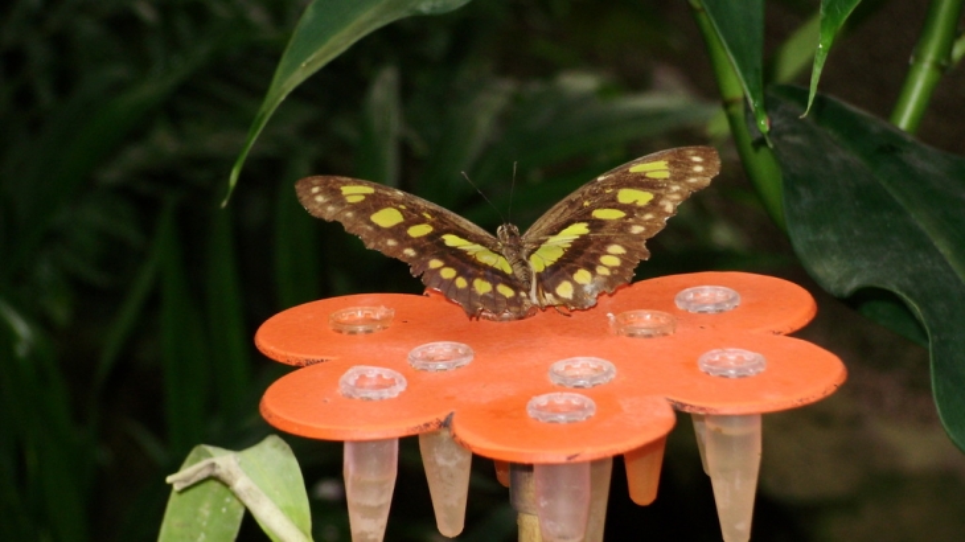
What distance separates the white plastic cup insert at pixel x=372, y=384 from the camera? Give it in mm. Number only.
267

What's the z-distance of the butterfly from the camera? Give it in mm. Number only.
300

